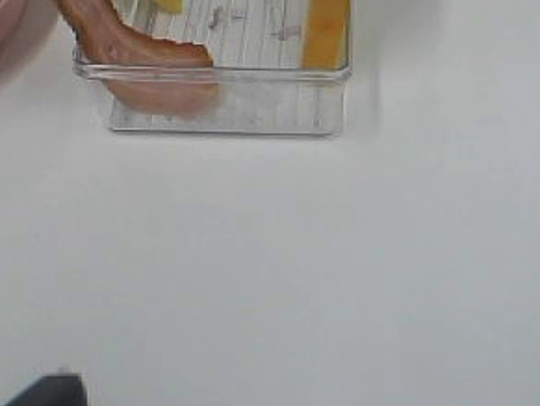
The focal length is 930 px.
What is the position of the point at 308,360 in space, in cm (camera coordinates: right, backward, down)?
(1.7, -39.1, 6.6)

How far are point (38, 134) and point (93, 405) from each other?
158mm

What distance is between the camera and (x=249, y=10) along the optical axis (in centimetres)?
53.7

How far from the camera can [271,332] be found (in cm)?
40.0

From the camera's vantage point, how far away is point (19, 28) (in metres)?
0.533

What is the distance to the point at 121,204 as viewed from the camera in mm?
450

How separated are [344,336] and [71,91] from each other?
0.206 meters

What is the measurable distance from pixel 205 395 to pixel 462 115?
19.9cm

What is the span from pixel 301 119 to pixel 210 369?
14.1 centimetres

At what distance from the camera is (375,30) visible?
1.707ft

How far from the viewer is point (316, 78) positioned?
1.458 ft

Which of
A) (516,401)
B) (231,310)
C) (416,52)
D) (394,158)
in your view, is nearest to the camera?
(516,401)

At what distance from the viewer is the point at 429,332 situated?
0.396 meters

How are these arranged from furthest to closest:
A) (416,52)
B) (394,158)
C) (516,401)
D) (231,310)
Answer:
(416,52) → (394,158) → (231,310) → (516,401)

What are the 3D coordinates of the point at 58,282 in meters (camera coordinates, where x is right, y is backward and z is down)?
(-0.093, -0.423, 0.035)

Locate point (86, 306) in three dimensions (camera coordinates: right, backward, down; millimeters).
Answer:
(-79, -415, 45)

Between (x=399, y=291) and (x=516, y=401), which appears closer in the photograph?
(x=516, y=401)

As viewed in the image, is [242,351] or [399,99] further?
[399,99]

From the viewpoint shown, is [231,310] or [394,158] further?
[394,158]

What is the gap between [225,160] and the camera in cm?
46.5

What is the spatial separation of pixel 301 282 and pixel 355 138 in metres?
0.092

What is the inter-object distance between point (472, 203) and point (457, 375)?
94mm

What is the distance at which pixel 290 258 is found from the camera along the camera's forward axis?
1.394ft
